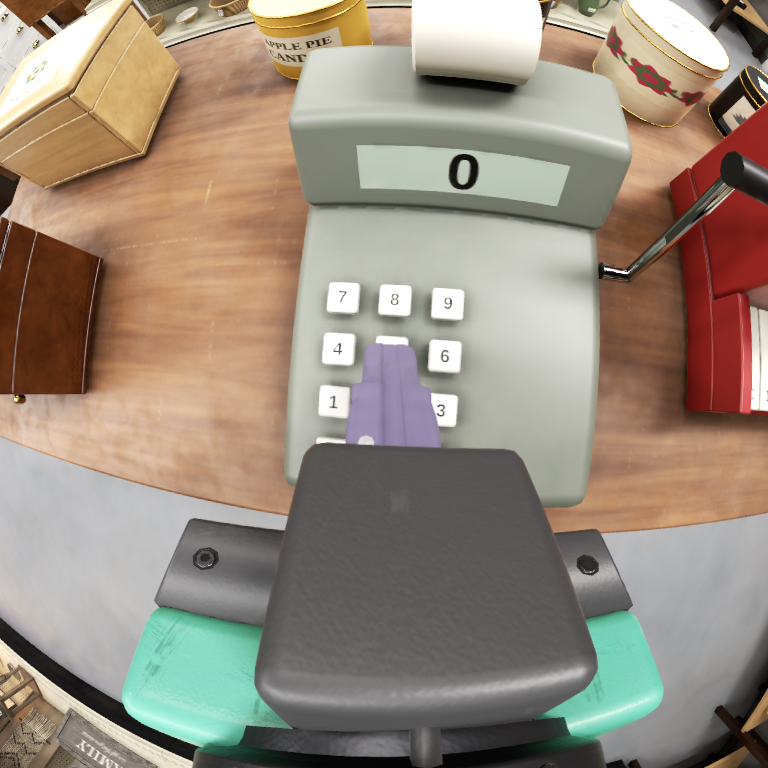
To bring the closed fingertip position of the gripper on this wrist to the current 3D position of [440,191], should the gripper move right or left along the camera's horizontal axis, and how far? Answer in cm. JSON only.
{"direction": "right", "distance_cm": 3.1}

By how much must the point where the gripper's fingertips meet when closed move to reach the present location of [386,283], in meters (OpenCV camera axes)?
(-0.001, -0.049, 0.050)

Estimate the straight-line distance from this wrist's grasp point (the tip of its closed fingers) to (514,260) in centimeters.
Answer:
11.1

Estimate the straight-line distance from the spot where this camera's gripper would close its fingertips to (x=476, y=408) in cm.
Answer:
7.2

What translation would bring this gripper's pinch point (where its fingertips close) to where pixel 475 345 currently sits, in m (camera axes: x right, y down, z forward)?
(0.051, -0.012, 0.045)

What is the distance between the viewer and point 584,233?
0.684ft

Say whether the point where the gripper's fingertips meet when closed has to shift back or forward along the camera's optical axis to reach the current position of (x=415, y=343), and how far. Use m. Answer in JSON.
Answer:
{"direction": "forward", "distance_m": 0.048}

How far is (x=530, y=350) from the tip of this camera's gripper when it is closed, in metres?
0.095

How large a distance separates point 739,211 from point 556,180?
6.59 inches

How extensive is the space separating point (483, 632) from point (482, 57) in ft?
0.668

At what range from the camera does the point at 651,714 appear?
3.307ft

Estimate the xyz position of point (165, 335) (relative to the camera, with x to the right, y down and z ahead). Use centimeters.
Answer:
(-19.4, -4.3, 29.3)

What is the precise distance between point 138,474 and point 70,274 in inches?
7.93

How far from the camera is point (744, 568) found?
0.998 meters

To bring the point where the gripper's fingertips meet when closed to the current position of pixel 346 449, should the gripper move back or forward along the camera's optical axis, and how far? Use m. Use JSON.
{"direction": "back", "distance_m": 0.119}

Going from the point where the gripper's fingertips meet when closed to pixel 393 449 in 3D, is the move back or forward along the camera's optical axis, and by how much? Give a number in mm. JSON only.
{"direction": "back", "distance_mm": 118}

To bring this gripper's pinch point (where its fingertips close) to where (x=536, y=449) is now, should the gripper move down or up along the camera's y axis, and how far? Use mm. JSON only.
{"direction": "down", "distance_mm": 50}

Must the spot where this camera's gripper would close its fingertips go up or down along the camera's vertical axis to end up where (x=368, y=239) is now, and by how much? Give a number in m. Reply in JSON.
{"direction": "up", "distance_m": 0.078}

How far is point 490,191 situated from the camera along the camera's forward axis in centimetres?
19.4

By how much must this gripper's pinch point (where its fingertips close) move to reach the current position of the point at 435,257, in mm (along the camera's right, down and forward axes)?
(29, -66, 48)
